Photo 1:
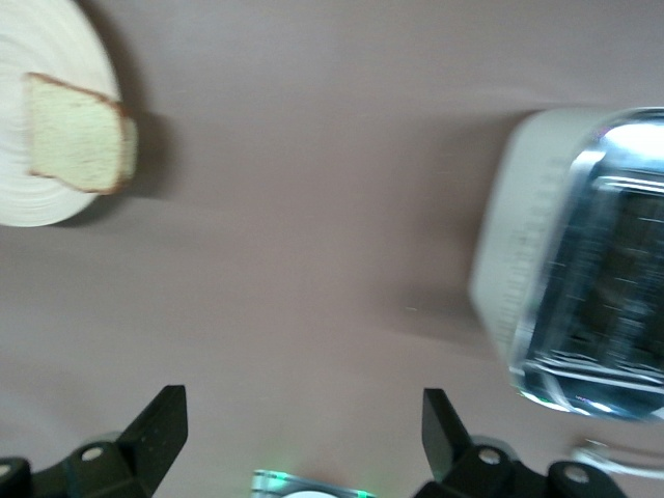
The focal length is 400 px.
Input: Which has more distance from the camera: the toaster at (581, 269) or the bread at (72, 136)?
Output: The bread is the more distant one.
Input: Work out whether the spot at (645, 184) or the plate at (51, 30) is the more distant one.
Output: The plate at (51, 30), it's more distant.
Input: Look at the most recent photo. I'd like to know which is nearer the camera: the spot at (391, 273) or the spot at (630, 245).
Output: Closer: the spot at (630, 245)
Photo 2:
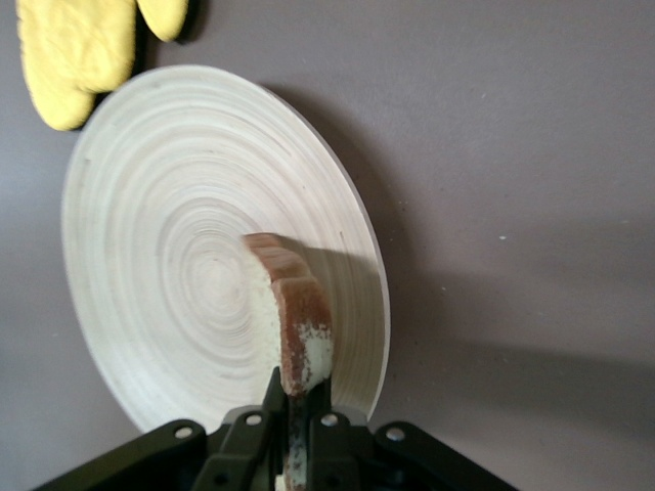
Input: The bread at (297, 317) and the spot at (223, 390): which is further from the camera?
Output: The spot at (223, 390) lies farther out.
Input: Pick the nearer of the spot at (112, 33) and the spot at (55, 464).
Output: The spot at (112, 33) sits closer.
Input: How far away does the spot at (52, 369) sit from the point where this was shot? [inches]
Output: About 19.3 inches.
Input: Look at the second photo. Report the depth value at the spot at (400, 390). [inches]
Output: Around 9.9 inches.
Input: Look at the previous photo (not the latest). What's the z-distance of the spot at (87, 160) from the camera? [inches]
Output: Somewhere near 18.0 inches.
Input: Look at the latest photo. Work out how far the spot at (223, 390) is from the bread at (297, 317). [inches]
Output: Best guess: 8.1 inches.
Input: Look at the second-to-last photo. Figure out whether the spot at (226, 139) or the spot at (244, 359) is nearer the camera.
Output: The spot at (226, 139) is closer.
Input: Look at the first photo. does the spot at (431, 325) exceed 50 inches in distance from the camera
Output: No.
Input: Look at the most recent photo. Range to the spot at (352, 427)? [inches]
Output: Estimated at 4.7 inches.
